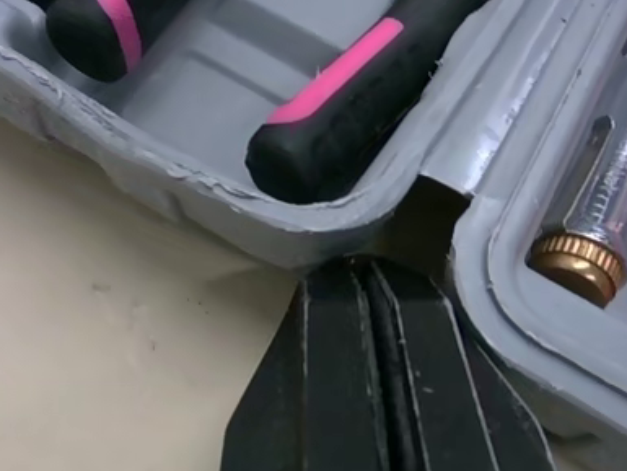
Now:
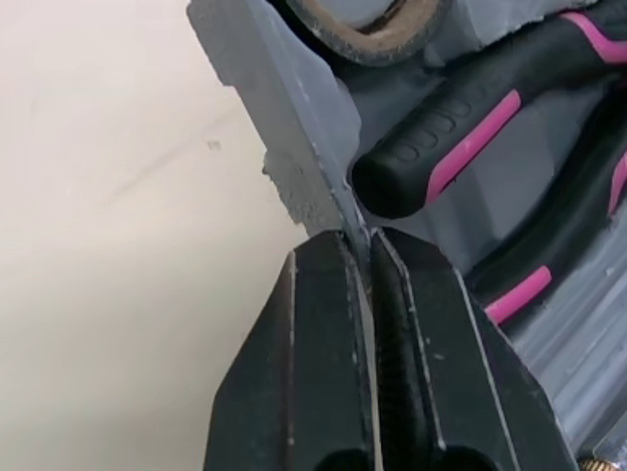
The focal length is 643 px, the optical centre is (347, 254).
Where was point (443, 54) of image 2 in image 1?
out of view
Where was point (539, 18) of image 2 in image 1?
out of view
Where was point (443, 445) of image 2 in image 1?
on the gripper
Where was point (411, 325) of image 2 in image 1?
on the gripper
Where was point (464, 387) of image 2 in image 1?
on the gripper
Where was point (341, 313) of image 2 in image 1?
on the gripper
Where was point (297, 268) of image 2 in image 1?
on the gripper
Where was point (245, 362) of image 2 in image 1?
on the gripper
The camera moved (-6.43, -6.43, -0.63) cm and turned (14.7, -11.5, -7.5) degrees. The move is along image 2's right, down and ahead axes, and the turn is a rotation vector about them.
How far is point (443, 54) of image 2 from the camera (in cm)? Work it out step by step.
Same point in image 1: out of view, so can't triangulate
Depth by eye ≈ 12.3 cm
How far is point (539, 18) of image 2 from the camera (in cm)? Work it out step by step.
Same point in image 1: out of view, so can't triangulate
Depth by eye ≈ 13.2 cm
